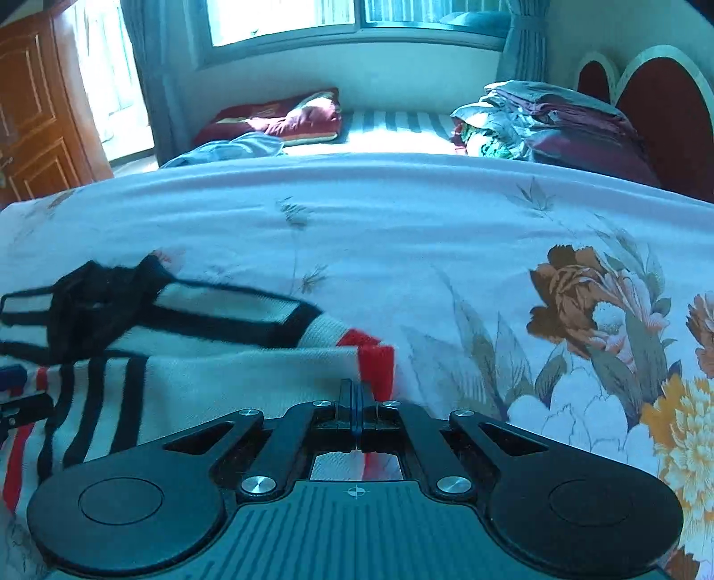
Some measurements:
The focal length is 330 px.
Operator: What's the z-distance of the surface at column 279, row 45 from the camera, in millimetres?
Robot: 1240 mm
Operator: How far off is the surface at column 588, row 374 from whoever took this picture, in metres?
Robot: 0.162 m
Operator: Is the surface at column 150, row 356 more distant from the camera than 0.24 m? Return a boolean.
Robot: false
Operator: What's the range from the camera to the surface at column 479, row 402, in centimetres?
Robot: 16.1 cm
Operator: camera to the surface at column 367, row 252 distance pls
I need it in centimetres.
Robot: 24.2 cm
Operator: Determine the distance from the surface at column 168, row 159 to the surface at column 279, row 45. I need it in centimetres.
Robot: 86.8 cm
